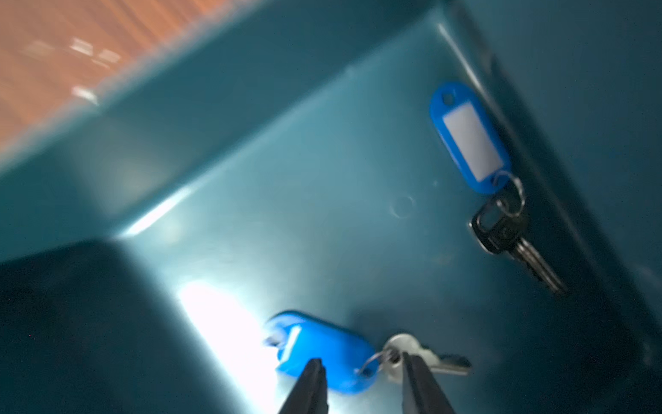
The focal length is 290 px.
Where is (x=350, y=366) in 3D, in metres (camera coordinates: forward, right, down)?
(0.121, 0.009, 0.063)

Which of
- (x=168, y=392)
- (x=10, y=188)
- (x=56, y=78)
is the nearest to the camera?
(x=10, y=188)

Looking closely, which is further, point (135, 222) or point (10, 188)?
point (135, 222)

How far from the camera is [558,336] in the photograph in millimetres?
129

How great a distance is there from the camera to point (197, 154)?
0.11 metres

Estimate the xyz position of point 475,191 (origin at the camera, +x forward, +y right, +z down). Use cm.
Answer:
(13.1, 6.8, -0.7)

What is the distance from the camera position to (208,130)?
10.1 centimetres

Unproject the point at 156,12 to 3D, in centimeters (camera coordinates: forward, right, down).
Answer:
(14.5, -8.4, -8.7)

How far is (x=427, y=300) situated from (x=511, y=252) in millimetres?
45

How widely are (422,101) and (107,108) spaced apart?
4.54 inches

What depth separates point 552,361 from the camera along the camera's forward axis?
0.419 ft

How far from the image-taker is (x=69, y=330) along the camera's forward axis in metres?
0.11

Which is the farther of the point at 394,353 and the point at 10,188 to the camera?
the point at 394,353

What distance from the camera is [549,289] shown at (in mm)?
130

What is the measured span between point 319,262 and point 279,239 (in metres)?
0.02

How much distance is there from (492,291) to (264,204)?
112 millimetres

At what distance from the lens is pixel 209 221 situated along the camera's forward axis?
4.96 inches

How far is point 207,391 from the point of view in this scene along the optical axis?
0.12 metres

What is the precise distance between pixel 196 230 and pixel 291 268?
4.3 centimetres

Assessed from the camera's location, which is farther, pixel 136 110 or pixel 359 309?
pixel 359 309

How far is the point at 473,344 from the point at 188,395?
0.407ft

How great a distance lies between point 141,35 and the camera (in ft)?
0.47

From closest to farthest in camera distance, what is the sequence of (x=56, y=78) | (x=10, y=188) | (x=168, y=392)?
(x=10, y=188), (x=168, y=392), (x=56, y=78)
